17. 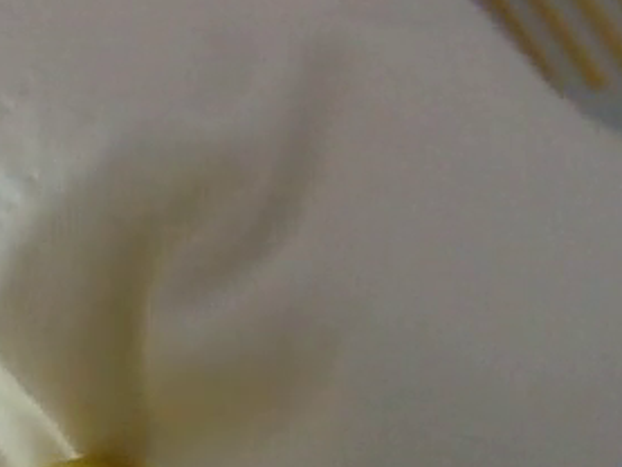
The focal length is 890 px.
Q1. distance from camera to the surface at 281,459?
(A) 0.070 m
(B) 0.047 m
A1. (A)

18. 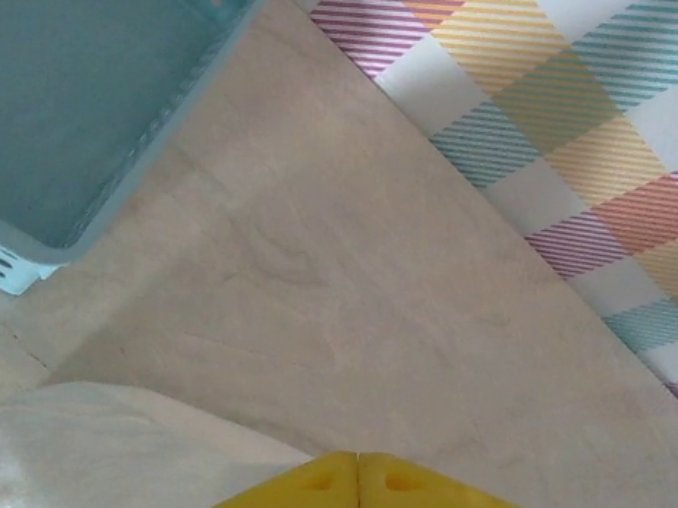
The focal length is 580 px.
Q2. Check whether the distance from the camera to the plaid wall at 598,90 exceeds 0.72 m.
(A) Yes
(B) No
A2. (B)

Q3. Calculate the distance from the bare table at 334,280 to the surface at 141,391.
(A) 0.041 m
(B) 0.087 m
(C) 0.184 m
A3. (C)

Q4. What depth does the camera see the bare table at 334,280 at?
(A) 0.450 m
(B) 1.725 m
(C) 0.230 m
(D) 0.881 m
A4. (A)

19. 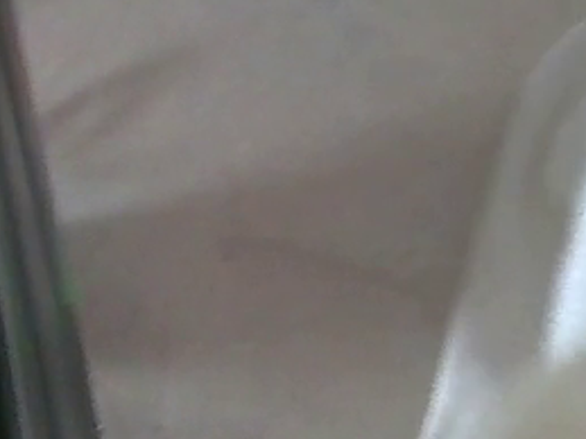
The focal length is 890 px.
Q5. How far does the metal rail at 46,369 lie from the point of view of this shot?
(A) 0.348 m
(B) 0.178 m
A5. (A)

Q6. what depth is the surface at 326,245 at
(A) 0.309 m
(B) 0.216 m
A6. (A)

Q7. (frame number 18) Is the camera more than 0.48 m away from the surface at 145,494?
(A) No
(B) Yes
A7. (A)

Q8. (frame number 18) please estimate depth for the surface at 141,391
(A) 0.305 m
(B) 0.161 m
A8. (A)

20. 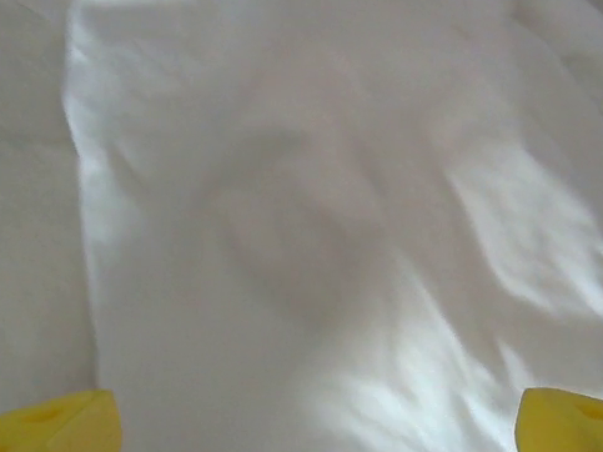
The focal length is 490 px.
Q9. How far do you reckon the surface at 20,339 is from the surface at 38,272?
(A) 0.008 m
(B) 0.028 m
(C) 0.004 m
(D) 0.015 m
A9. (B)

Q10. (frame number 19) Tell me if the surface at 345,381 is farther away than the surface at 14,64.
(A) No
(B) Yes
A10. (A)

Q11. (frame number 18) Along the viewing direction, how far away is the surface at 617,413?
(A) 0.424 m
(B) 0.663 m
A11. (B)

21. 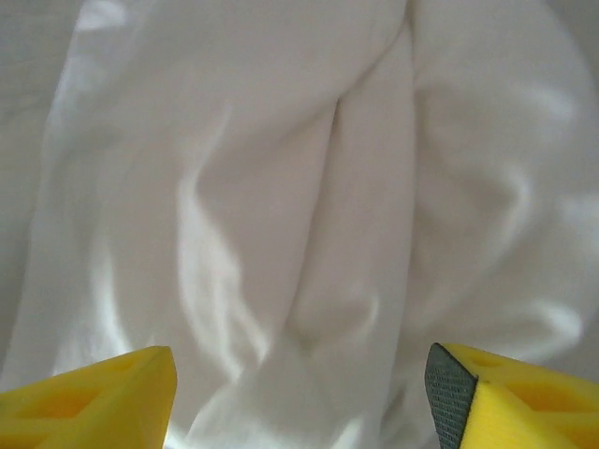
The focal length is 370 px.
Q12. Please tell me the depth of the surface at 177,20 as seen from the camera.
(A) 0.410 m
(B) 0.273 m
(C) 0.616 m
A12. (B)

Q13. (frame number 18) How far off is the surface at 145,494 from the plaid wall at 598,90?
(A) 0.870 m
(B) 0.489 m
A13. (B)

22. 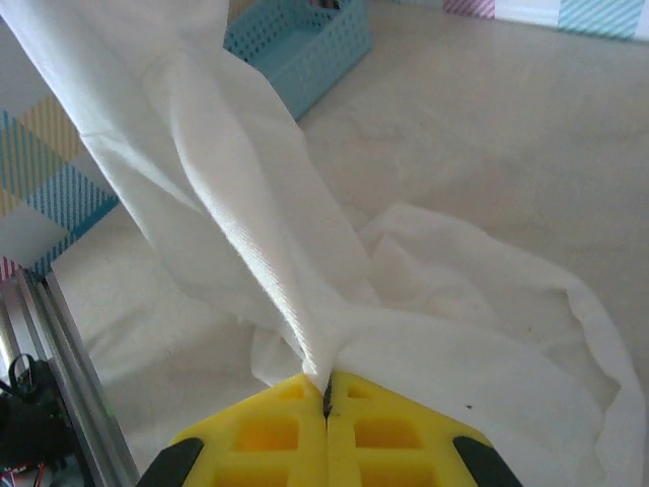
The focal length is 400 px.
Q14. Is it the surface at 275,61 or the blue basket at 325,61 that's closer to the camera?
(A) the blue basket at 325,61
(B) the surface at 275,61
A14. (A)

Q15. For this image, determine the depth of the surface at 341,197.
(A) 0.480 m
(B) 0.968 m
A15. (A)

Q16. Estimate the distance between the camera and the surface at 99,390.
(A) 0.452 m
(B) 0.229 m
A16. (A)

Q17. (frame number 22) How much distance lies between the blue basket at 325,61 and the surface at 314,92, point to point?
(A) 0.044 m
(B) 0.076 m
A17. (A)

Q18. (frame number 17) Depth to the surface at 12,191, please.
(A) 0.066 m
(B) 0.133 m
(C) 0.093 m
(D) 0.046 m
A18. (C)

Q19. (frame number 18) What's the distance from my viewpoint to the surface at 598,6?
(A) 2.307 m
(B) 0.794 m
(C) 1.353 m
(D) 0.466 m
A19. (D)

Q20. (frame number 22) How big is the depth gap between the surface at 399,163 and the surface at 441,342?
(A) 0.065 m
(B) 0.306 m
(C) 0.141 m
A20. (C)

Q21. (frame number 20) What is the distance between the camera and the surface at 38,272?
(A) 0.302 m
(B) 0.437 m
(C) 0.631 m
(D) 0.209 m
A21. (D)

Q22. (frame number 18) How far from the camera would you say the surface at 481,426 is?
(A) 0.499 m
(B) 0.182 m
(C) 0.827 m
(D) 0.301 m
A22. (A)

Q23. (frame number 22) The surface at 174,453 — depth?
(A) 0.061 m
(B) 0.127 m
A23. (A)

